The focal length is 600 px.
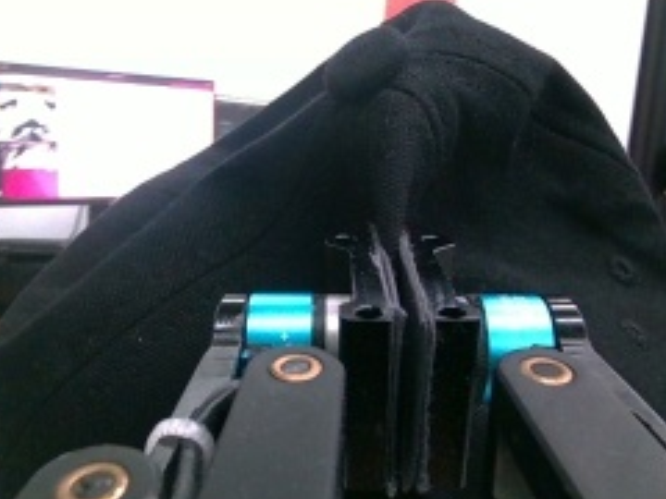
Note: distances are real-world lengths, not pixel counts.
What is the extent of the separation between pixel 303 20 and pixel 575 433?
132.52 inches

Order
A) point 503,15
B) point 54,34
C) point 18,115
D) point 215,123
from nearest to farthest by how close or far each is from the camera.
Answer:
point 18,115 → point 215,123 → point 54,34 → point 503,15

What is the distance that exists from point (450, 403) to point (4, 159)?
5.629 ft

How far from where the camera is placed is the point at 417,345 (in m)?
0.087

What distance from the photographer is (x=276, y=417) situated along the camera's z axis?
64 mm

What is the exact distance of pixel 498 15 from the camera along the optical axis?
3630 mm

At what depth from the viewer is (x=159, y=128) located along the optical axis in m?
1.738

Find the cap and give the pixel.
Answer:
(542, 176)

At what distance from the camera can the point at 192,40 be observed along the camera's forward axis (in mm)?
2989

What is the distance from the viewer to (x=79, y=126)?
1.623 meters

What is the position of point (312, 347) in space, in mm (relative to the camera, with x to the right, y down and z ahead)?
(-3, 13, 78)

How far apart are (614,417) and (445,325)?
0.026 m

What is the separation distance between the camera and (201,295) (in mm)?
119

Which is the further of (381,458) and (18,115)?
(18,115)

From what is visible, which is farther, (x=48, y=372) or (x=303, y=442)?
(x=48, y=372)

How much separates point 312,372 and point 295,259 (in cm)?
5.5

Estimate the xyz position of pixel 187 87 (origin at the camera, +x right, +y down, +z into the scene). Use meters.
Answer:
(-0.429, -0.478, 1.765)

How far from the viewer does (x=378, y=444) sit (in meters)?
0.087
